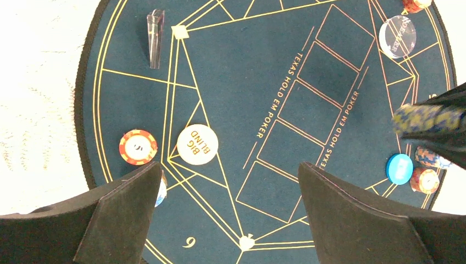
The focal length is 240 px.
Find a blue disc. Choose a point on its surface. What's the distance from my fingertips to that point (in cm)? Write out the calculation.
Where the fingertips would meet: pixel (230, 164), depth ≈ 14.9 cm
Blue disc: pixel (400, 168), depth ≈ 37.9 cm
Ahead = object depth - fingertip depth = 37.9 - 14.9 = 23.0 cm
Right of the fingertips ≈ 27.1 cm
Down from the fingertips ≈ 3.5 cm
Total distance = √(ahead² + right² + down²) = √(23.0² + 27.1² + 3.5²) = 35.7 cm
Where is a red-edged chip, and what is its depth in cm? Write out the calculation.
Position in the image: (138, 143)
Opposite edges: (125, 160), (150, 134)
Size in pixels = √((150 - 125)² + (160 - 134)²) = 36 px
True size ≈ 4.0 cm
Distance from the camera = focal length · true size / size in pixels = 240 · 4.0 / 36 = 26.7 cm
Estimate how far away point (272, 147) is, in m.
0.325
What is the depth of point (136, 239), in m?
0.110
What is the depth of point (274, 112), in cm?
32.3
